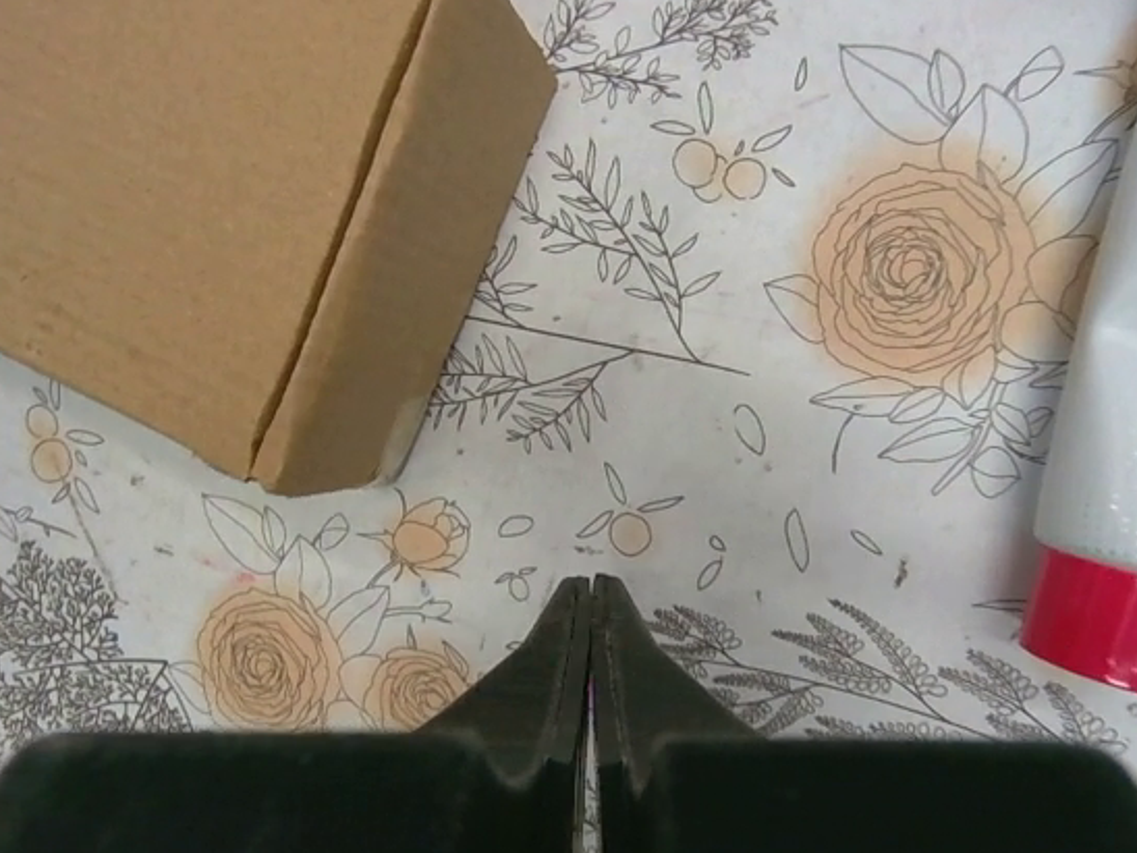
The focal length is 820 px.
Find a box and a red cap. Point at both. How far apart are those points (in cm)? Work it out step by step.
Box: pixel (223, 198), depth ≈ 13.1 cm
Red cap: pixel (1119, 627), depth ≈ 13.1 cm
Difference in the image plane ≈ 16.1 cm
Depth difference = 13.1 - 13.1 = 0.0 cm
Distance = √(difference in the image plane² + depth difference²) = √(16.1² + 0.0²) = 16.1 cm
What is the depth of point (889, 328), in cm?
15.9
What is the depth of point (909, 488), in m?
0.161
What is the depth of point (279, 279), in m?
0.130
